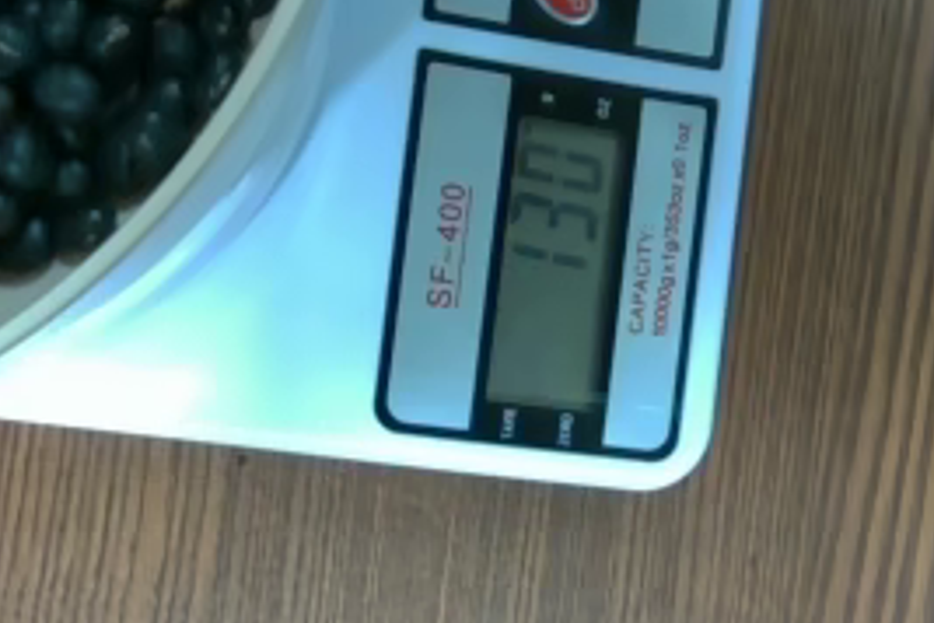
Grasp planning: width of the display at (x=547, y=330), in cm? Around 1.9 cm
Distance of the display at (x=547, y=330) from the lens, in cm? Around 20.4 cm
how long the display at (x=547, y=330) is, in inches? Around 2.0 in
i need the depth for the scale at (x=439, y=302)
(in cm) Around 20.1 cm
